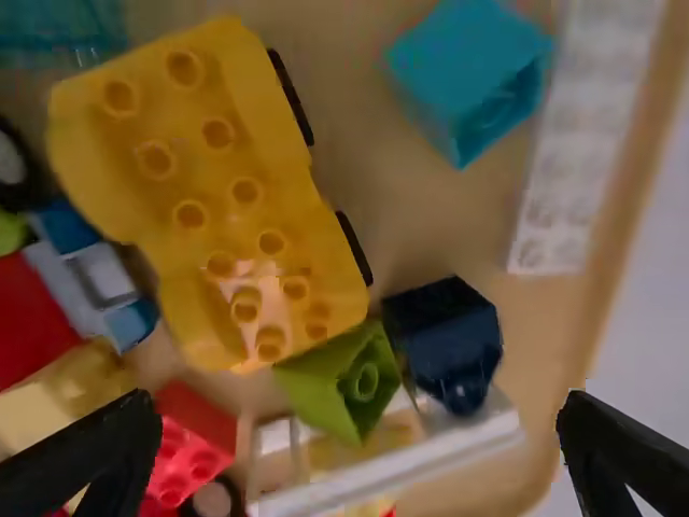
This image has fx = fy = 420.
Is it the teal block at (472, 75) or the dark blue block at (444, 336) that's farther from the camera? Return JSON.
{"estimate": "dark blue block"}
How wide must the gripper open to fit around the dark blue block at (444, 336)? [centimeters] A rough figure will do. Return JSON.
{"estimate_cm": 3}
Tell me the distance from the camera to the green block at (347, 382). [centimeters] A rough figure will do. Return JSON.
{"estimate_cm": 15}
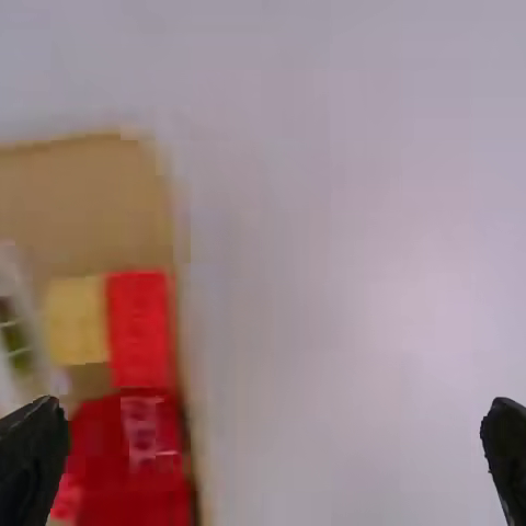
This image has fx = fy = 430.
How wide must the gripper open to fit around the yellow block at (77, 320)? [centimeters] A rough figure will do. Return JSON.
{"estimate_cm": 3}
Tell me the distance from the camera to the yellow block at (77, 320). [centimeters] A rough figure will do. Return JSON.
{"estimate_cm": 23}
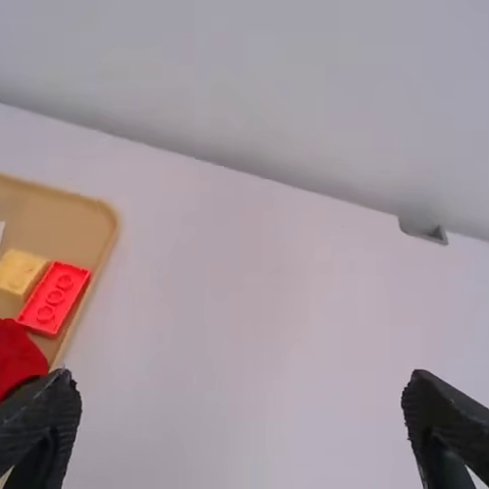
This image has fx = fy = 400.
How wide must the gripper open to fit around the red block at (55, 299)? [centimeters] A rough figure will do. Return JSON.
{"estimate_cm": 3}
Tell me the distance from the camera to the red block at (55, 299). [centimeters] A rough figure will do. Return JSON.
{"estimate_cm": 32}
